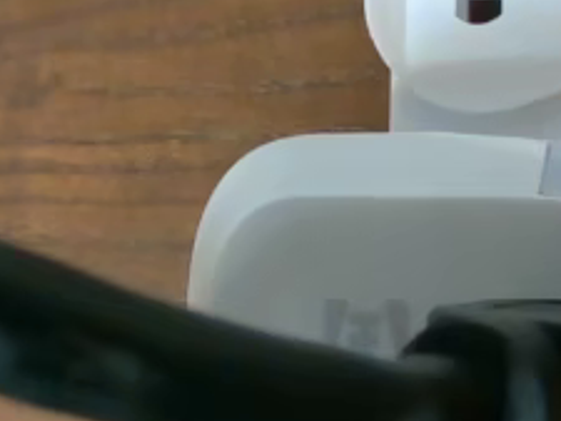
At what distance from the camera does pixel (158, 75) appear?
15.7 cm

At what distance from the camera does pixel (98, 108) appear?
16.2 cm

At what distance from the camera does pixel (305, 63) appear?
14.5 cm

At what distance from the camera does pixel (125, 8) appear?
16.1 cm

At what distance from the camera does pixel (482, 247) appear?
7.1 cm

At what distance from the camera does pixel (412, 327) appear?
7.5 cm

